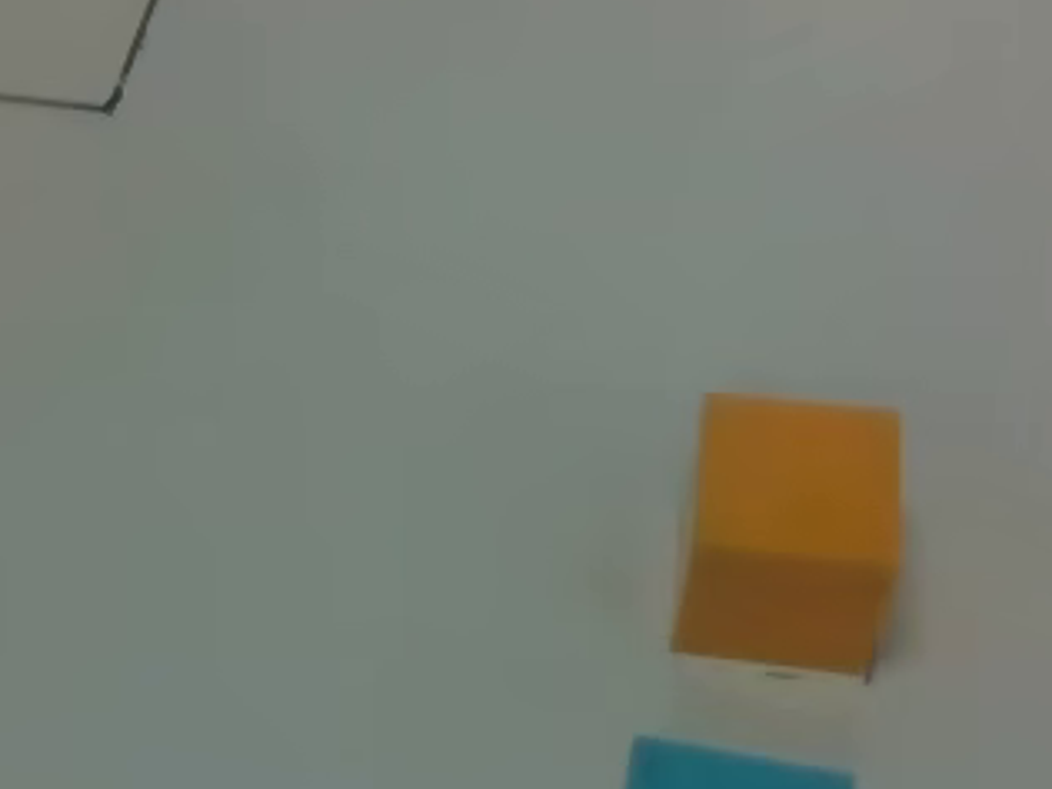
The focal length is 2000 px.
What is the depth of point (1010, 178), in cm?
50.6
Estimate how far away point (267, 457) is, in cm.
45.4
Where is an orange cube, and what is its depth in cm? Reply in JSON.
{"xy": [793, 554], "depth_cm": 39.2}
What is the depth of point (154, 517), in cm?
44.4
